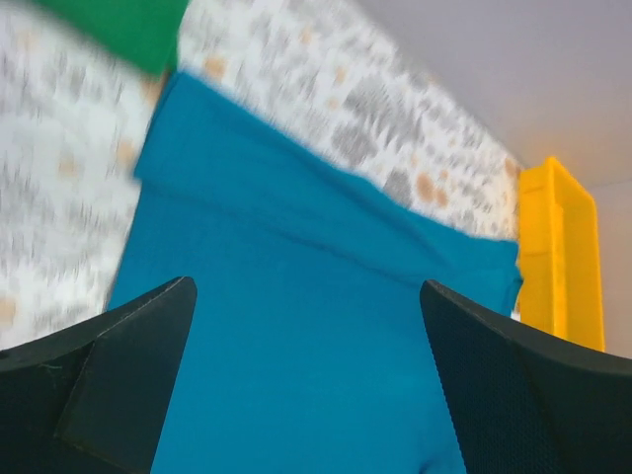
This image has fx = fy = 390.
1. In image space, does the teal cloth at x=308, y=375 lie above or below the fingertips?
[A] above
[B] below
B
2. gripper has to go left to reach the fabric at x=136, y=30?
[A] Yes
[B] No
A
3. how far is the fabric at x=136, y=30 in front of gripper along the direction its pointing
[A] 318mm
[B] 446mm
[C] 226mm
C
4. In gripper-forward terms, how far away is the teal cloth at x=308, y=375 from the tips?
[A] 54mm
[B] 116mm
A
